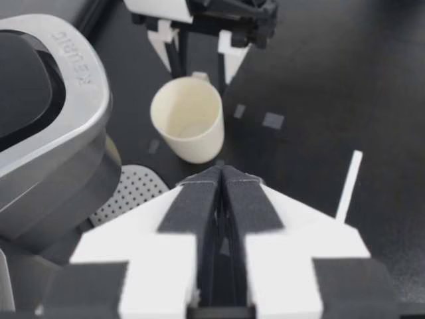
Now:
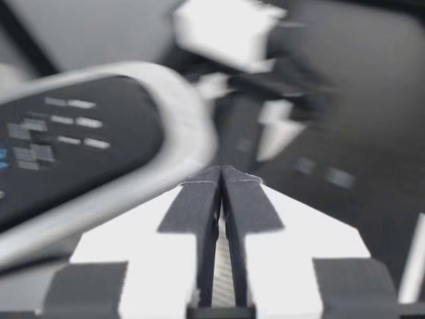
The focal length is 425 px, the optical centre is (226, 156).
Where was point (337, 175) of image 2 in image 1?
[268, 117]
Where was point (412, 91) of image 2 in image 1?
[337, 25]
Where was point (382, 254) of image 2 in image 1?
[315, 190]
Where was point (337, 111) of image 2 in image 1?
[265, 52]
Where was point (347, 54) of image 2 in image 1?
out of view
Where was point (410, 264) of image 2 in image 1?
[340, 197]
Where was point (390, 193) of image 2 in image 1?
[320, 130]
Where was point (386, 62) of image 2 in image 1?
out of view
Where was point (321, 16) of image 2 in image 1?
out of view
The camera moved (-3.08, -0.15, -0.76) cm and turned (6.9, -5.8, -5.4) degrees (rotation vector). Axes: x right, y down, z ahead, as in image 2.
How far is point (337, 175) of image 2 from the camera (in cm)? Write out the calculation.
Match in image 1: (268, 117)
Lens distortion: small
Corrected for the turn = (268, 117) rotated by (-6.9, 5.8, 5.4) degrees = (313, 174)
Disparity in x = 313 - 337 = -24 px
Pixels from centre = 313 - 226 = 87 px
Depth = (focal length * move right - pixels from centre * move ahead) / disparity = (425 * (-3.08) - 87 * (-0.76)) / (-24) = (-1309 - (-66.12)) / (-24) = -1242.88 / (-24) = 51.8 cm
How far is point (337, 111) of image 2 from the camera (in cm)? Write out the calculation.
Match in image 1: (265, 52)
Lens distortion: small
Corrected for the turn = (265, 52) rotated by (-6.9, 5.8, 5.4) degrees = (315, 110)
Disparity in x = 315 - 337 = -22 px
Pixels from centre = 315 - 226 = 89 px
Depth = (focal length * move right - pixels from centre * move ahead) / disparity = (425 * (-3.08) - 89 * (-0.76)) / (-22) = (-1309 - (-67.64)) / (-22) = -1241.36 / (-22) = 56.4 cm
